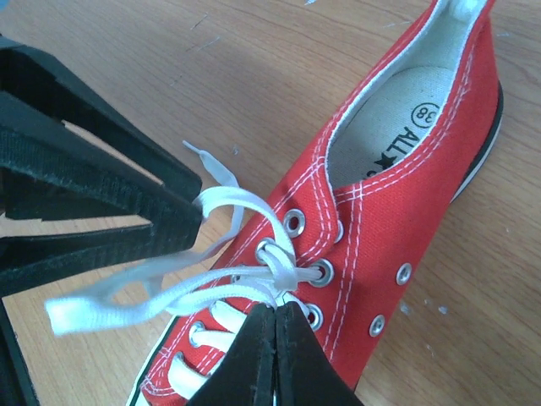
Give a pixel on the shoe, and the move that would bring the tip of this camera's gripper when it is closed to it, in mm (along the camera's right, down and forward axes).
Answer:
(396,211), offset (41, -31, 14)

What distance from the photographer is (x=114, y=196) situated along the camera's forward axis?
3.73 inches

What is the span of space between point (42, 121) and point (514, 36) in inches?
8.33

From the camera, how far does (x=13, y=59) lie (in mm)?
110

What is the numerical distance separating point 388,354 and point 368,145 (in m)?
0.093

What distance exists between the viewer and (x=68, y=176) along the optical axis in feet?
0.282

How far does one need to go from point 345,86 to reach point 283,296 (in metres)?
0.140

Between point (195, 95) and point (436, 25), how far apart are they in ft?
0.560

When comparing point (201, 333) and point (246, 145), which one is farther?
point (246, 145)

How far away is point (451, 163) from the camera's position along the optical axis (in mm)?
114

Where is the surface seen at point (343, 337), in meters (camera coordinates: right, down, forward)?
(0.024, 0.045, 0.110)

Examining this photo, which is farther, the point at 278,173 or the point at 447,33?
the point at 278,173

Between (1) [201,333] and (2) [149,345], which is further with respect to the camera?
(2) [149,345]

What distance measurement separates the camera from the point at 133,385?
0.188 m

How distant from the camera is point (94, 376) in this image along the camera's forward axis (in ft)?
0.656

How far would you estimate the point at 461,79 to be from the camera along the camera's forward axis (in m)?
0.104

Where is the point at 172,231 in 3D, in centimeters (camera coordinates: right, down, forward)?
(-3.3, 0.9, 10.9)

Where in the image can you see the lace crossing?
[284, 271]

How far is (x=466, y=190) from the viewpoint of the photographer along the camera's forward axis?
6.06 inches
